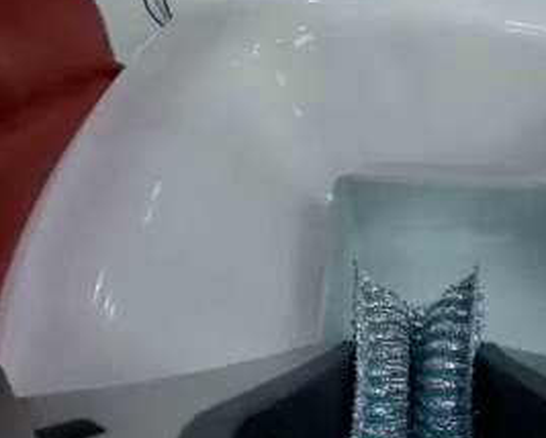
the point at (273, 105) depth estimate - 0.186 m
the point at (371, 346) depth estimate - 0.087 m
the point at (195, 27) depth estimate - 0.183 m
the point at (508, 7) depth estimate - 0.125 m
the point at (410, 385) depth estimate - 0.080 m
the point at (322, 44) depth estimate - 0.168 m
